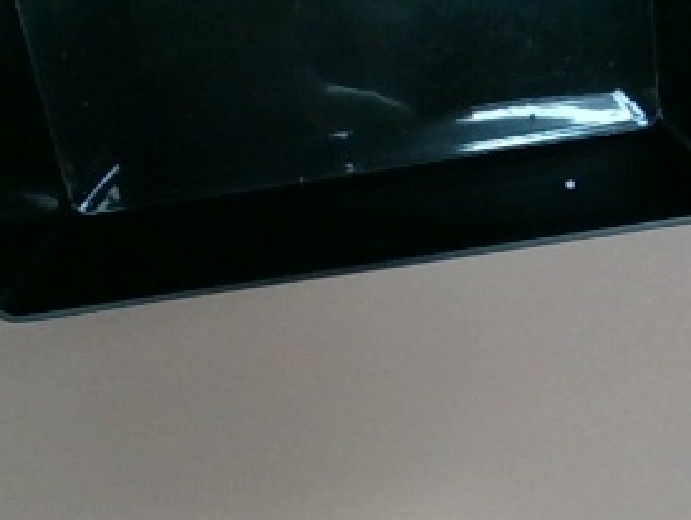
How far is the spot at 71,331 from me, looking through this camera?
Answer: 21 in.
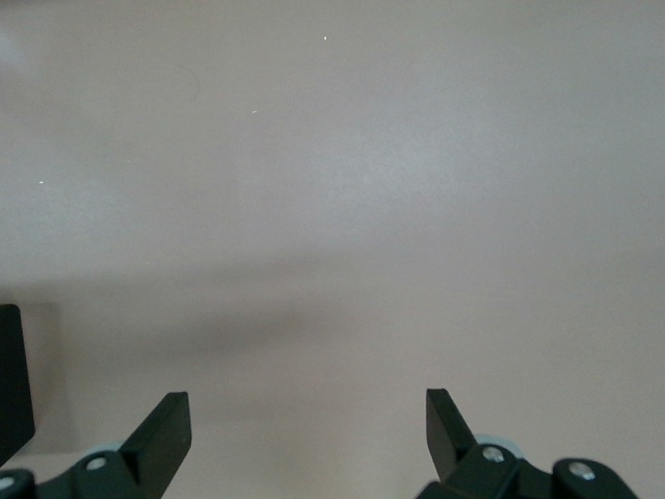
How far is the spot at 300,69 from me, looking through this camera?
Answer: 23 in.
